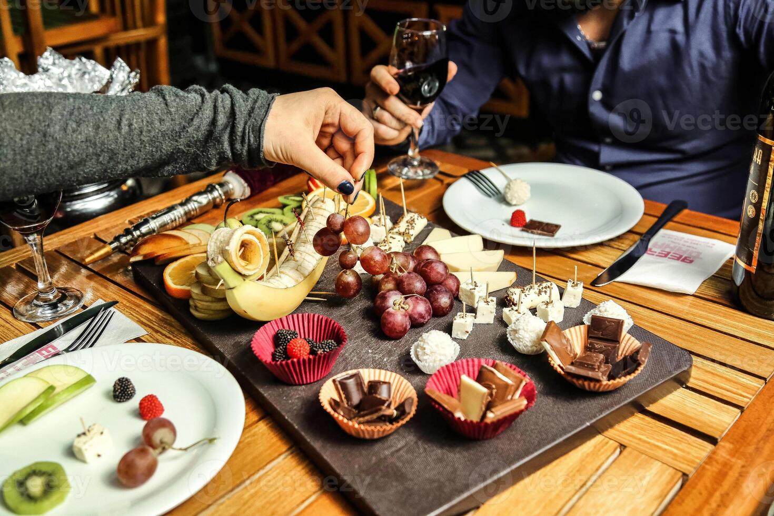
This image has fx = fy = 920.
The longest visible dimension of the wine glass near (418, 82) is 20.8cm.
Edge to edge, the metal knife near (638, 246) spans 1.6cm.
For the wine glass near (418, 82), the width is 6.5cm.
